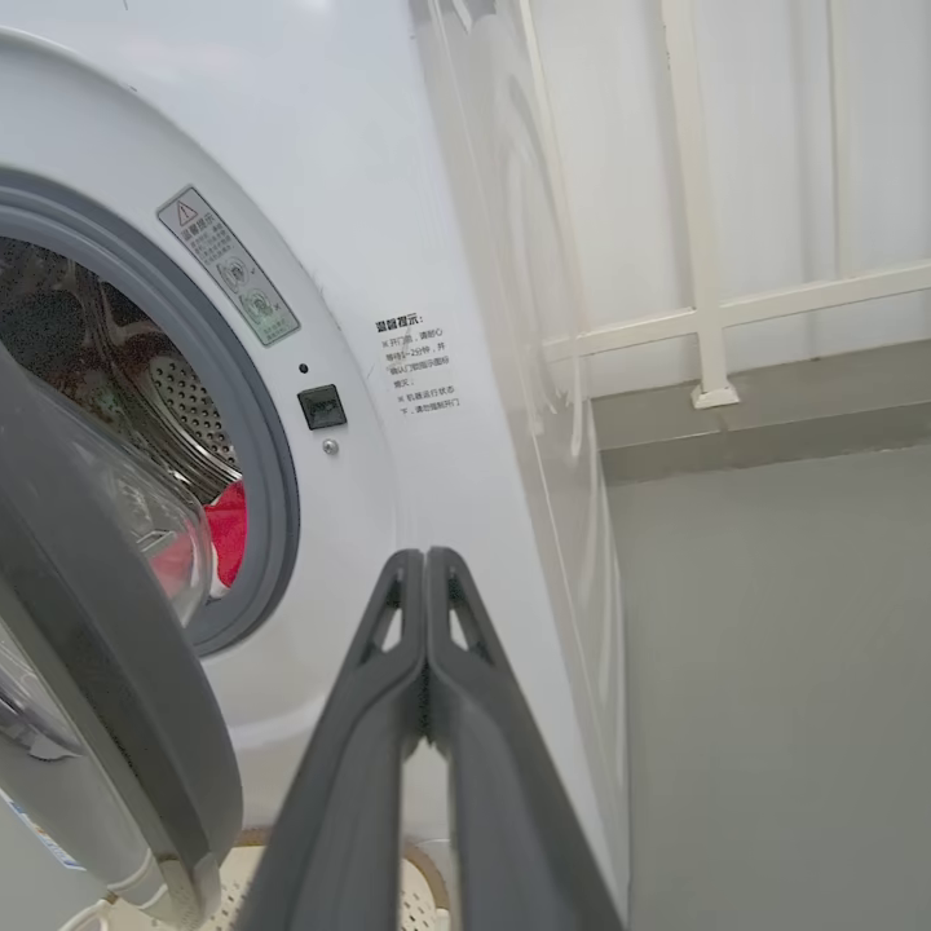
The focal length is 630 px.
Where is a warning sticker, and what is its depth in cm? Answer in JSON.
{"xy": [192, 217], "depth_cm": 30.0}
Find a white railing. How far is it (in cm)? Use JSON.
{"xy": [789, 299], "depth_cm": 105.5}
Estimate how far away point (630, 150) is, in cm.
106.7
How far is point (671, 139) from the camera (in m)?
1.04
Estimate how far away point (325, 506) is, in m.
0.36
